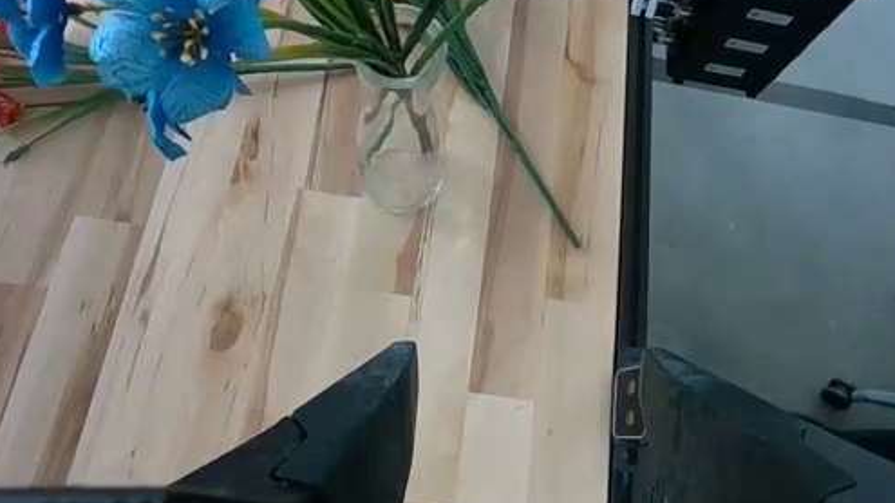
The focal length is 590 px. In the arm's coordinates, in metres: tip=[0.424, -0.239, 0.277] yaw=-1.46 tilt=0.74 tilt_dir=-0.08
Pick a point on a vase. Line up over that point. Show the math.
Vase: pixel (402, 145)
Going straight down, the gripper lands at: (431, 464)
Offset right in the image ≈ -0.028 m
Offset up in the image ≈ 0.214 m
Image right, in the arm's axes = (cos(yaw), sin(yaw)) = (cos(-1.46), sin(-1.46)) = (0.111, -0.994)
Image up, in the arm's axes = (-sin(yaw), cos(yaw)) = (0.994, 0.111)
Move = offset right × image right + offset up × image up = -0.028 × (0.111, -0.994) + 0.214 × (0.994, 0.111) = (0.210, 0.052) m
New position = tip + move = (0.424, -0.239) + (0.210, 0.052) = (0.634, -0.187) m
Distance to move = √(0.210² + 0.052²) = 0.216 m
Lined up before moving (within 0.02 m)? 0.216 ≥ 0.02, so no
